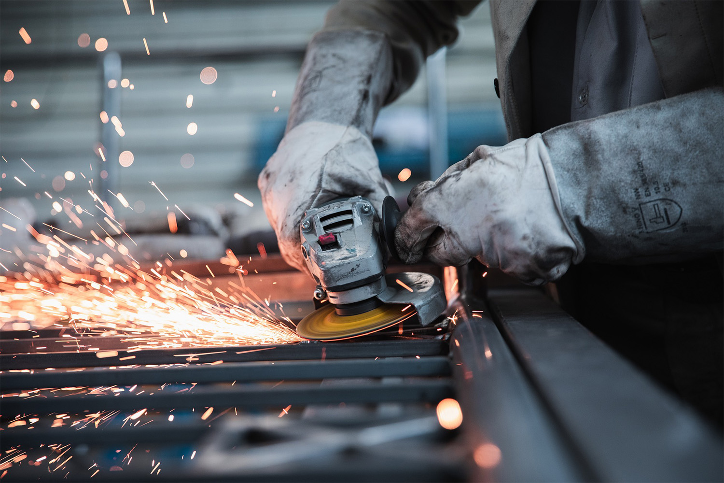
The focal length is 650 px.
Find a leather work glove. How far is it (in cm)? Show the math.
Pixel: (328, 134)
Edge pixels: (285, 258), (365, 32)
Span in the image = √((365 - 285)² + (258 - 32)²) = 240 px
True span ≈ 29.0 cm
Depth = focal length × true span / span in the image = 650 × 29.0 / 240 = 78.5 cm
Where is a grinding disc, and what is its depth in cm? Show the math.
Pixel: (350, 323)
Edge pixels: (297, 329), (415, 312)
Span in the image = √((415 - 297)² + (329 - 312)²) = 119 px
True span ≈ 11.9 cm
Depth = focal length × true span / span in the image = 650 × 11.9 / 119 = 65.0 cm
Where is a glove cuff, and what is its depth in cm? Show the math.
Pixel: (554, 193)
Edge pixels: (534, 135), (580, 260)
Span in the image = √((580 - 534)² + (260 - 135)²) = 133 px
True span ≈ 11.8 cm
Depth = focal length × true span / span in the image = 650 × 11.8 / 133 = 57.7 cm
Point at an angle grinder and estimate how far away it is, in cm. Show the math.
Pixel: (360, 273)
Edge pixels: (323, 205), (389, 325)
Span in the image = √((389 - 323)² + (325 - 205)²) = 137 px
True span ≈ 13.5 cm
Depth = focal length × true span / span in the image = 650 × 13.5 / 137 = 64.1 cm
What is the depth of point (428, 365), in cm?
50.2
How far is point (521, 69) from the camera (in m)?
0.737
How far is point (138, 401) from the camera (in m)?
0.462
